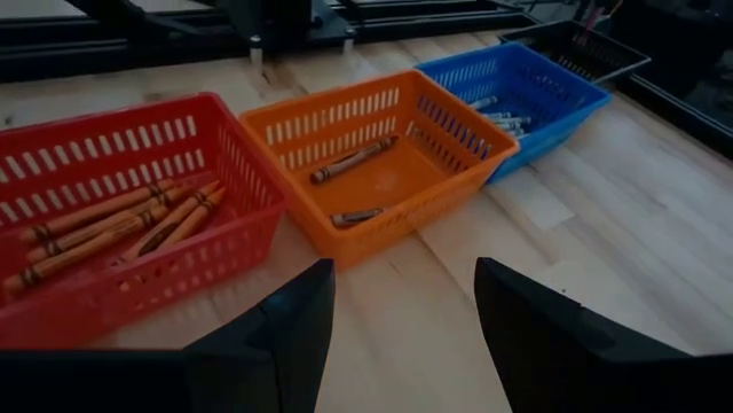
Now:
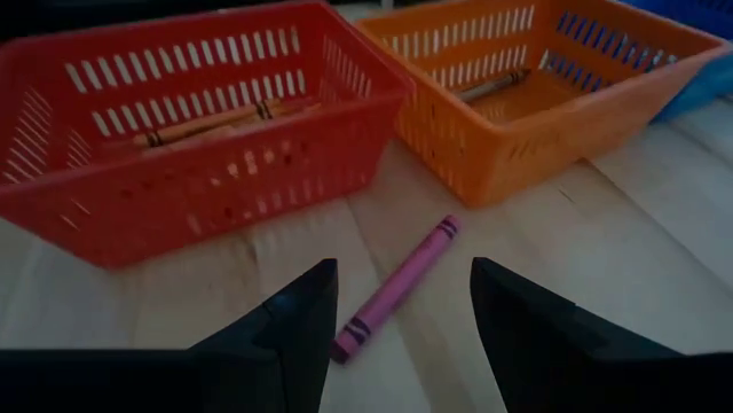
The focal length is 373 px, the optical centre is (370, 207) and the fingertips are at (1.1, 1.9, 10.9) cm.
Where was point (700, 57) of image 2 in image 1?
[502, 154]
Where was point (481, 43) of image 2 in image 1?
[355, 119]
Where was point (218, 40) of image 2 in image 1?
[113, 133]
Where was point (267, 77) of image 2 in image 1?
[166, 158]
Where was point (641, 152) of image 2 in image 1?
[461, 217]
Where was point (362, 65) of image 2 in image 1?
[252, 165]
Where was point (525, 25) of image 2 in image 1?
[392, 102]
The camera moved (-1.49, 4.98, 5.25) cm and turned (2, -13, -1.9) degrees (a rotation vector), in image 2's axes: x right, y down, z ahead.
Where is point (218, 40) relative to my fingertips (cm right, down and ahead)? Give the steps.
Match in image 1: (113, 133)
Lens distortion: small
With the camera's turn undone = (113, 133) rotated by (-2, 13, 1.9) degrees = (226, 148)
Shift in y = 148 - 40 = 108 px
Pixels from centre = 148 - 207 = -59 px
Depth = (focal length × move down - pixels from centre × move ahead) / shift = (373 × 4.98 - (-59) × 5.25) / 108 = (1857.54 - (-309.75)) / 108 = 2167.29 / 108 = 20.1 cm
Right of the camera = (x - centre x) × depth / focal length = (218 - 370) × 20.1 / 373 = -8.2 cm
Down from the camera = (y - centre y) × depth / focal length = (40 - 207) × 20.1 / 373 = -9.0 cm
From the fingertips = (right, down, depth) - fingertips = (-8.2, -9.0, 20.1) - (1.1, 1.9, 10.9) = (-9.3, -10.9, 9.2) cm
Would closing now pinch that exact spot? no
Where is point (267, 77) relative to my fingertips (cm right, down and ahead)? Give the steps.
Match in image 1: (166, 158)
Lens distortion: small
With the camera's turn undone = (166, 158) rotated by (-2, 13, 1.9) degrees = (267, 170)
Shift in y = 170 - 77 = 93 px
Pixels from centre = 170 - 207 = -37 px
Depth = (focal length × move down - pixels from centre × move ahead) / shift = (373 × 4.98 - (-37) × 5.25) / 93 = (1857.54 - (-194.25)) / 93 = 2051.79 / 93 = 22.1 cm
Right of the camera = (x - centre x) × depth / focal length = (267 - 370) × 22.1 / 373 = -6.1 cm
Down from the camera = (y - centre y) × depth / focal length = (77 - 207) × 22.1 / 373 = -7.7 cm
From the fingertips = (right, down, depth) - fingertips = (-6.1, -7.7, 22.1) - (1.1, 1.9, 10.9) = (-7.2, -9.6, 11.2) cm
Would closing now pinch that exact spot? no
